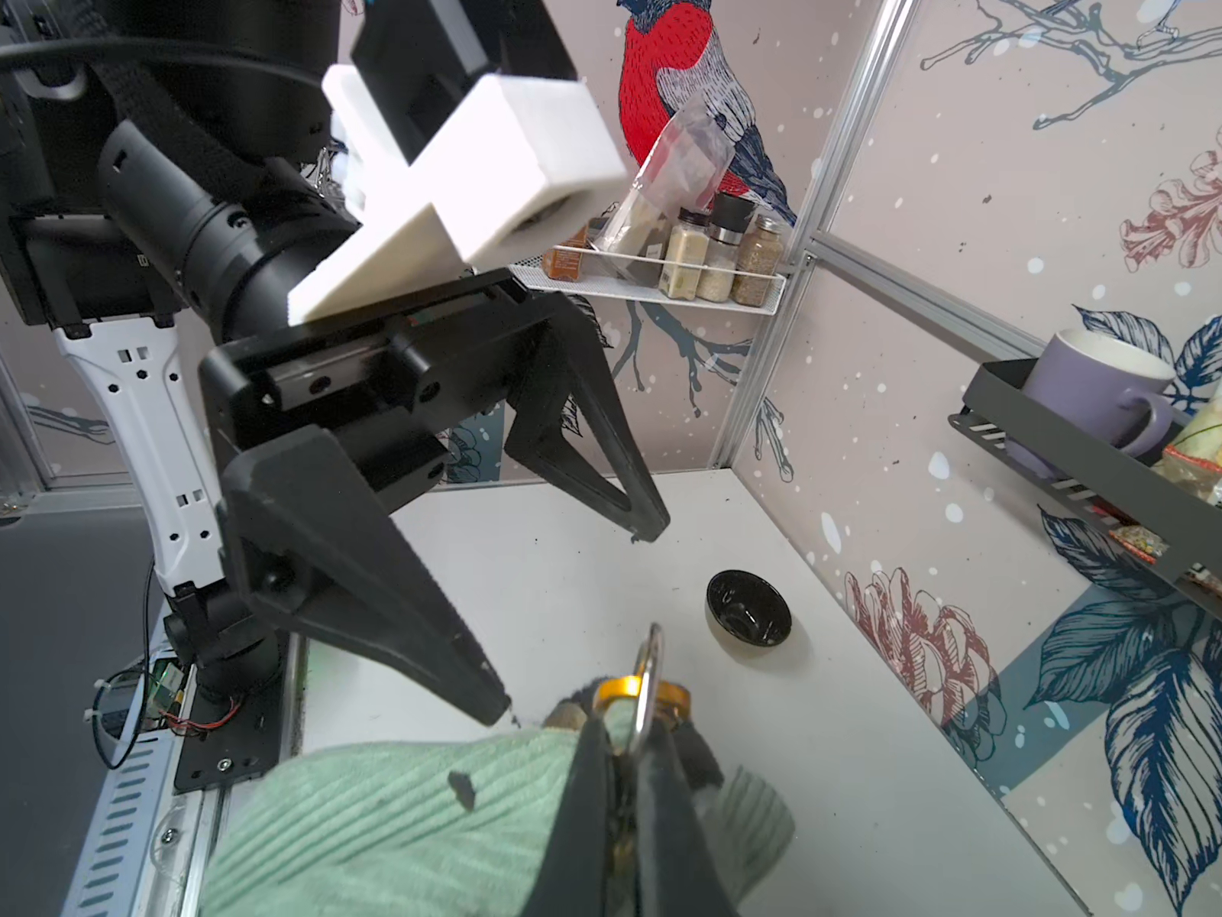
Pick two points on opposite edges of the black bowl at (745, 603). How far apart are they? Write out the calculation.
True size ≈ 8.2 cm
Opposite edges: (728, 631), (770, 585)
Size in pixels = sqrt((770 - 728)^2 + (631 - 585)^2) = 62 px
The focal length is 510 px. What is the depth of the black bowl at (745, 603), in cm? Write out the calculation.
Distance from the camera = focal length * true size / size in pixels = 510 * 8.2 / 62 = 67.5 cm
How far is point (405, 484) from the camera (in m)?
0.176
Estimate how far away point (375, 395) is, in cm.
16.4
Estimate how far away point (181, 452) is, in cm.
40.0
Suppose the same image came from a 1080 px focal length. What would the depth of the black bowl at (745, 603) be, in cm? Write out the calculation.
Distance from the camera = focal length * true size / size in pixels = 1080 * 8.2 / 62 = 142.8 cm
